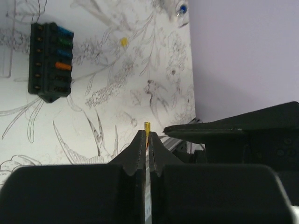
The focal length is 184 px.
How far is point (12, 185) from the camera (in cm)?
3.2
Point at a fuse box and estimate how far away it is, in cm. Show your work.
Pixel: (49, 61)
Opposite edges: (48, 103), (52, 22)
Span in the image = sqrt((52 - 48)^2 + (103 - 22)^2) = 81 px
True span ≈ 10.6 cm
Distance = focal length * true span / span in the image = 184 * 10.6 / 81 = 24.1 cm
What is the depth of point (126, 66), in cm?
39.6
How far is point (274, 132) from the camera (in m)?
0.176
